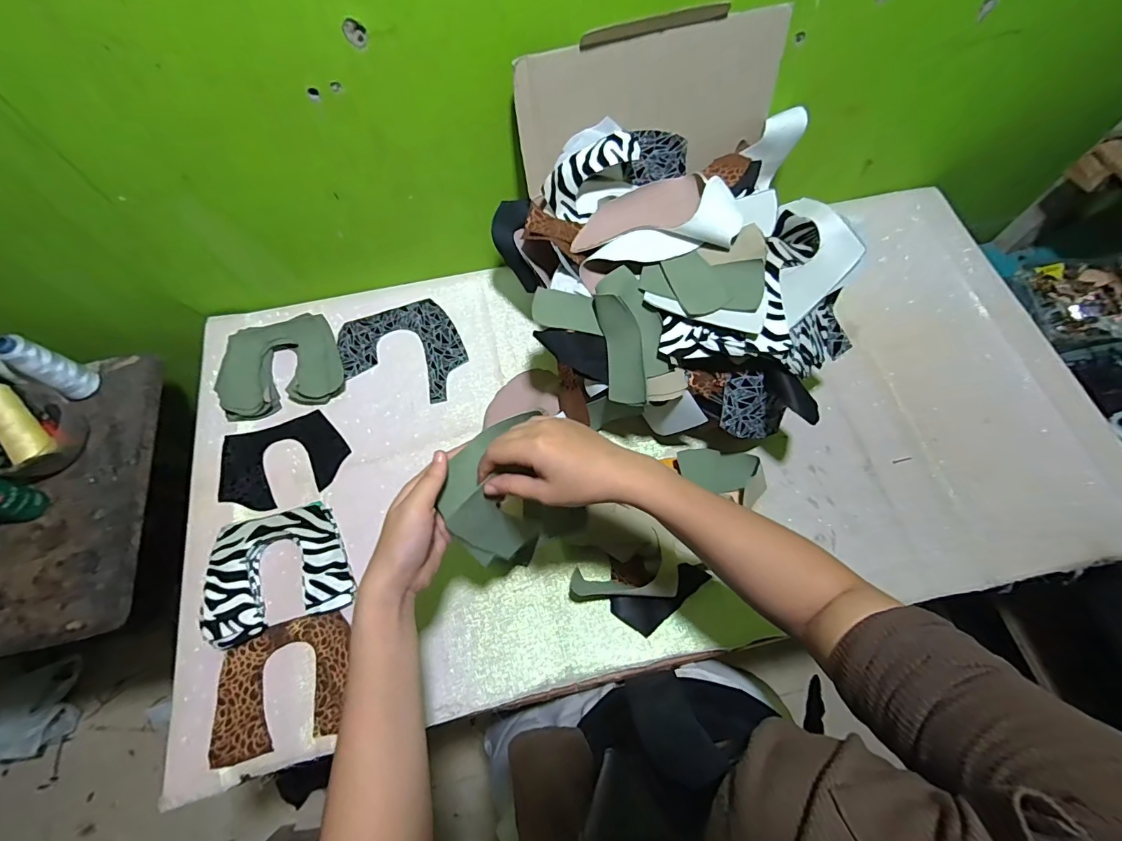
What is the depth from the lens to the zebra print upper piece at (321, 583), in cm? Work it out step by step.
Edges: (198, 627), (353, 574)
True size parallel to the image plane ≈ 19.5 cm
Size in pixels = sqrt((353 - 198)^2 + (627 - 574)^2) = 164 px
Focal length ≈ 470 px
Depth = focal length * true size / size in pixels = 470 * 19.5 / 164 = 55.9 cm
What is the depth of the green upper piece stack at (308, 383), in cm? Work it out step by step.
Edges: (214, 385), (340, 355)
True size parallel to the image plane ≈ 18.5 cm
Size in pixels = sqrt((340 - 214)^2 + (385 - 355)^2) = 130 px
Depth = focal length * true size / size in pixels = 470 * 18.5 / 130 = 66.9 cm
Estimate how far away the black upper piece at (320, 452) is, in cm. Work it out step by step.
Edges: (218, 486), (350, 448)
True size parallel to the image plane ≈ 18.5 cm
Size in pixels = sqrt((350 - 218)^2 + (486 - 448)^2) = 137 px
Depth = focal length * true size / size in pixels = 470 * 18.5 / 137 = 63.5 cm
